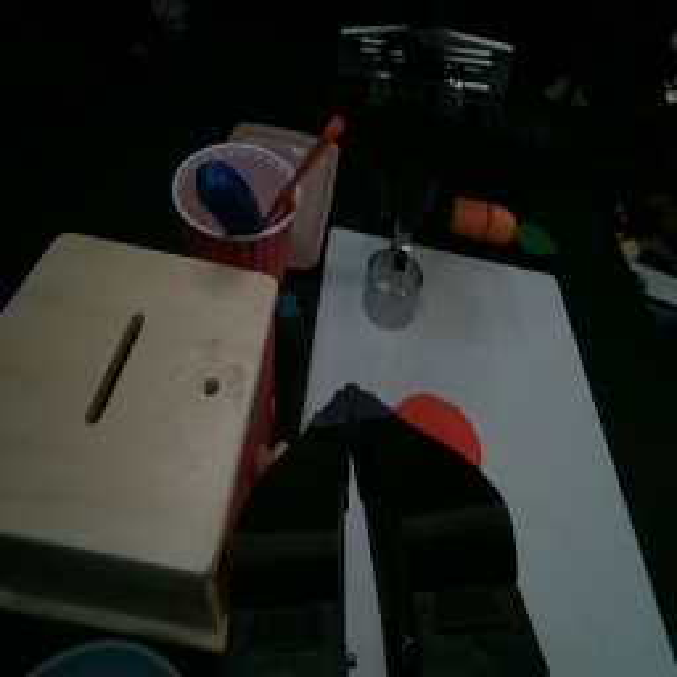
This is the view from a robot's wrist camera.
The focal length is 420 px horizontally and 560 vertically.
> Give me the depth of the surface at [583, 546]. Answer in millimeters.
Depth: 306 millimeters.
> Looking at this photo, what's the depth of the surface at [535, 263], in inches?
Approximately 18.9 inches.
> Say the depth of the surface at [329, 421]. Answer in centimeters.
Close to 11.4 centimeters.
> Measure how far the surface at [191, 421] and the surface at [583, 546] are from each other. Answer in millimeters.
Somewhere around 288 millimeters.
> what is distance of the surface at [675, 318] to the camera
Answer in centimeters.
It's roughly 61.3 centimeters from the lens.
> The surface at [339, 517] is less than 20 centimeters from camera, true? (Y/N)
Y
